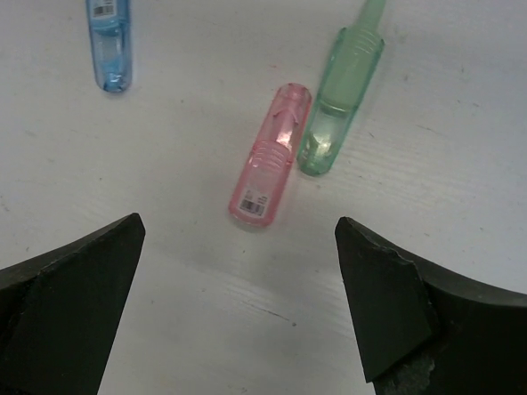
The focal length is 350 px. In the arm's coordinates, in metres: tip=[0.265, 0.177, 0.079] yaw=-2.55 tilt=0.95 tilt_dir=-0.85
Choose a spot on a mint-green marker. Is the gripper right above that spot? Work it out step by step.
Mint-green marker: at (358, 47)
Where the gripper would land: (257, 220)
Gap right in the image ≈ 0.056 m
Gap up in the image ≈ 0.096 m
Image right, in the arm's axes = (cos(yaw), sin(yaw)) = (cos(-2.55), sin(-2.55)) = (-0.830, -0.558)
Image up, in the arm's axes = (-sin(yaw), cos(yaw)) = (0.558, -0.830)
Move = gap right × image right + gap up × image up = 0.056 × (-0.830, -0.558) + 0.096 × (0.558, -0.830) = (0.007, -0.111) m
Target = tip + move = (0.265, 0.177) + (0.007, -0.111) = (0.272, 0.066) m
Distance to move = √(0.007² + (-0.111)²) = 0.111 m
Lined up (within 0.02 m)? 0.111 ≥ 0.02, so no
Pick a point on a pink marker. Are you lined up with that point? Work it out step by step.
Pink marker: at (259, 189)
Where the gripper would land: (257, 220)
Gap right in the image ≈ 0.001 m
Gap up in the image ≈ 0.017 m
Image right, in the arm's axes = (cos(yaw), sin(yaw)) = (cos(-2.55), sin(-2.55)) = (-0.830, -0.558)
Image up, in the arm's axes = (-sin(yaw), cos(yaw)) = (0.558, -0.830)
Move = gap right × image right + gap up × image up = 0.001 × (-0.830, -0.558) + 0.017 × (0.558, -0.830) = (0.009, -0.015) m
Target = tip + move = (0.265, 0.177) + (0.009, -0.015) = (0.274, 0.162) m
Distance to move = √(0.009² + (-0.015)²) = 0.017 m
Lined up (within 0.02 m)? 0.017 < 0.02, so yes
